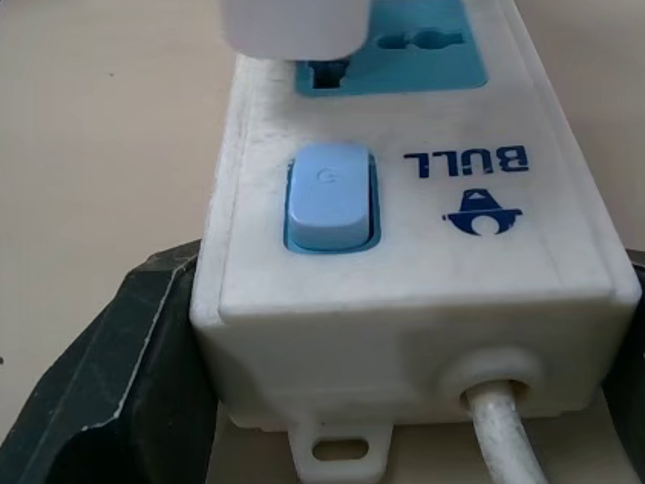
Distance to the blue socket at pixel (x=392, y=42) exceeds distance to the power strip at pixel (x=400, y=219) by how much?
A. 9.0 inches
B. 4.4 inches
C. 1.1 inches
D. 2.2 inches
C
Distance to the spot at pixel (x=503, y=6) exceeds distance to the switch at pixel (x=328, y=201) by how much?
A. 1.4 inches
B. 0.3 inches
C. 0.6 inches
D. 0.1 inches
A
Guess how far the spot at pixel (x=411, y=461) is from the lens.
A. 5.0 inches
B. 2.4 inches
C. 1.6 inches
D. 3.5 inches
D
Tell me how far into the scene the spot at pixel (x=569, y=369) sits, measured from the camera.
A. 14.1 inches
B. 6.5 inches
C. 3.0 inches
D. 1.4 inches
C
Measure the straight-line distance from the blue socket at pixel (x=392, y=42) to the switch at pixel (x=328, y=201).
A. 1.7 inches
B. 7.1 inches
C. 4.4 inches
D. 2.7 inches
A
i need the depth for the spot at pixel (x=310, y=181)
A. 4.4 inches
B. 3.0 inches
B
